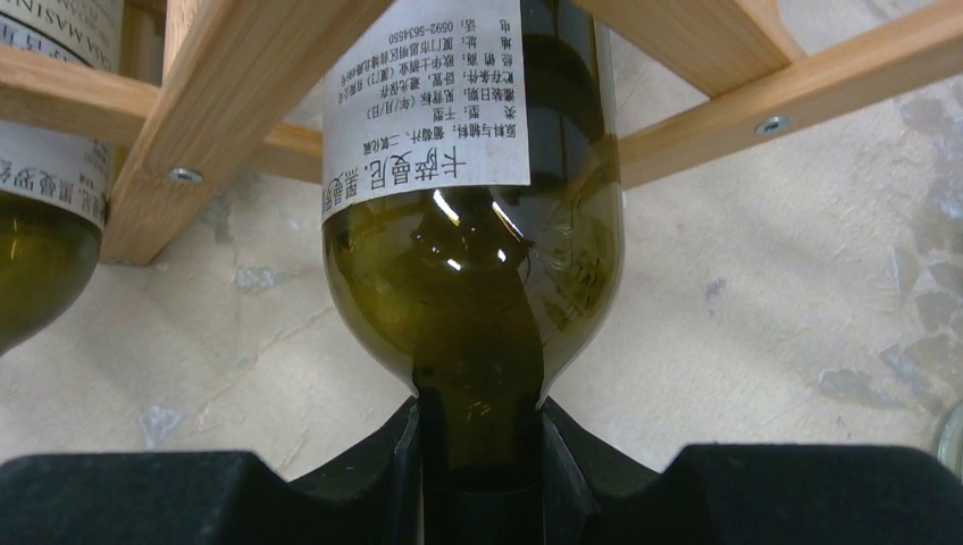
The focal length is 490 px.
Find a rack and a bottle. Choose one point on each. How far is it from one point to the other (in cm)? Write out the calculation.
Rack: at (252, 50), depth ≈ 8.3 cm
Bottle: at (472, 250), depth ≈ 9.4 cm
Offset across the image ≈ 5.0 cm
Depth offset = 9.4 - 8.3 = 1.1 cm
Total distance = sqrt(offset across the image^2 + depth offset^2) = sqrt(5.0^2 + 1.1^2) = 5.1 cm
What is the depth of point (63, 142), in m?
0.130
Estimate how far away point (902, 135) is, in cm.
21.0
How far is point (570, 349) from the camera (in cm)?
10.8
